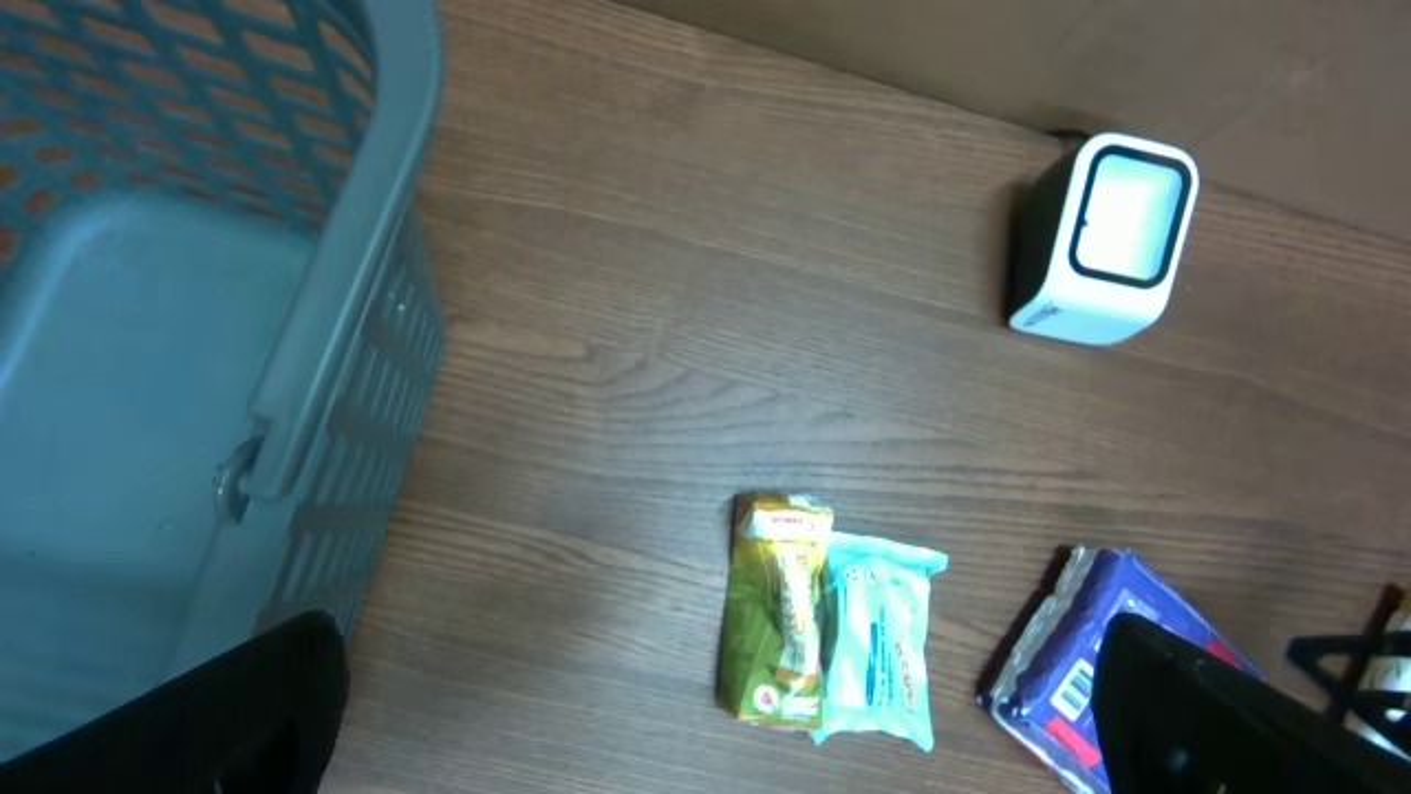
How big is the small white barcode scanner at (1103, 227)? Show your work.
Real size ≈ 13.7 cm
Opposite edges: (1075, 340), (1127, 134)
Size in the image = √((1127 - 1075)² + (340 - 134)²) = 212 px
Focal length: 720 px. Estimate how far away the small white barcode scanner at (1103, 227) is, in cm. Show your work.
Distance = focal length · real size / size in the image = 720 · 13.7 / 212 = 46.5 cm
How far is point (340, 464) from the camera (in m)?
0.282
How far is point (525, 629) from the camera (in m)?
0.438
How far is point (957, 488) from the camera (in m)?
0.494
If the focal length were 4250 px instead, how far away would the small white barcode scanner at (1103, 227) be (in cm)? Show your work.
Distance = focal length · real size / size in the image = 4250 · 13.7 / 212 = 274.6 cm
